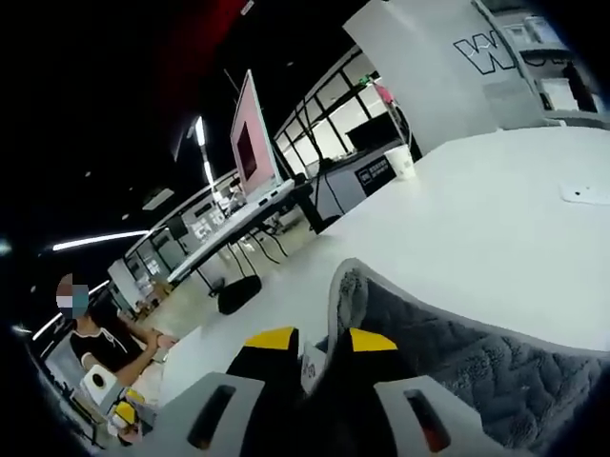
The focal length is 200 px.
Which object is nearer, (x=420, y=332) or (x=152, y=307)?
(x=420, y=332)

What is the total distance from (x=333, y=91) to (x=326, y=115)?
63.3cm

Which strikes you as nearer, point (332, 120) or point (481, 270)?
point (481, 270)

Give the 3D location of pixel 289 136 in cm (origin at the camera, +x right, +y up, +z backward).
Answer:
(-78.0, 279.6, -496.3)

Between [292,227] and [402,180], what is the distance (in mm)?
3737

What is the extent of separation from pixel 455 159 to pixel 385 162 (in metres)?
1.83

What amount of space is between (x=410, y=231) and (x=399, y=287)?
0.346 feet

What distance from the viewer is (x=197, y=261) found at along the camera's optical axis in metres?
0.27

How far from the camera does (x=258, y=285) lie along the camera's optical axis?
0.35m

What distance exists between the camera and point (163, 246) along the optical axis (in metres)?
4.28

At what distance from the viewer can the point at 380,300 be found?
16.9 cm

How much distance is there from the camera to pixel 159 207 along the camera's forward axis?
13.785 feet

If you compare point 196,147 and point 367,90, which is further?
point 196,147

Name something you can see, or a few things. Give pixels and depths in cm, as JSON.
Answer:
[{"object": "grey towel", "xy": [457, 357], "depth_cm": 8.7}, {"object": "paper cup", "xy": [401, 162], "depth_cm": 46.1}]

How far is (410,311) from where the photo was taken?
0.14m

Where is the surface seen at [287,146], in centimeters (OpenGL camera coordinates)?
(-85.6, 260.9, -519.6)

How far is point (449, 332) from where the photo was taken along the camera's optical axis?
0.11 meters

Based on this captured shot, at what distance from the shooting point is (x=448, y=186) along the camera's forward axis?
1.024 ft
